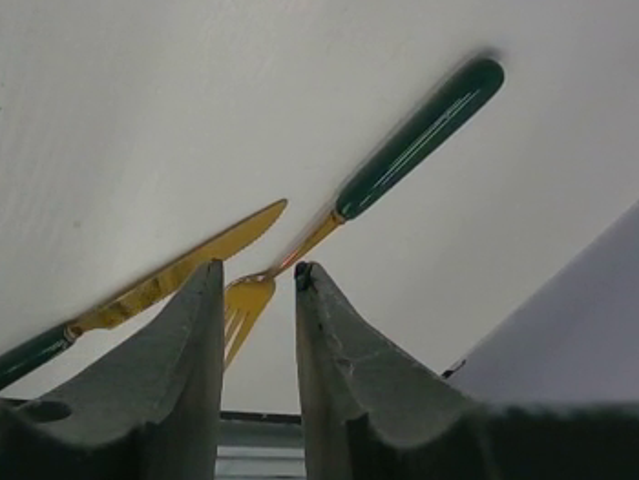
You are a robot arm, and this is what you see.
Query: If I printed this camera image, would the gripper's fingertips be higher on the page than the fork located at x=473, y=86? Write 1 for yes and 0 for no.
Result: 0
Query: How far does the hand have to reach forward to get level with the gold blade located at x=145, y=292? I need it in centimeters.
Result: 7.7cm
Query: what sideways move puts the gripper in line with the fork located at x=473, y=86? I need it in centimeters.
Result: Right by 7.1cm
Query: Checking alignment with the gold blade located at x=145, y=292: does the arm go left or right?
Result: Left
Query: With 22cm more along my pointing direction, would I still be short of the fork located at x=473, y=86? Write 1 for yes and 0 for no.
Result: 0
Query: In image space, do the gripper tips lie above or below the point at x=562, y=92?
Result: Below
